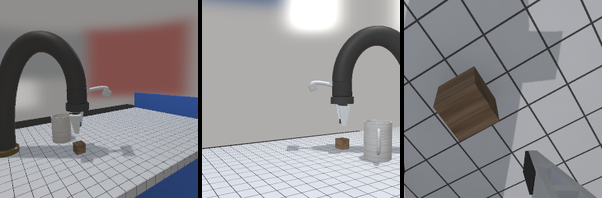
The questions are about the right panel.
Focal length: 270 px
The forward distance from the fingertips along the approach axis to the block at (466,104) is 5.0 centimeters.
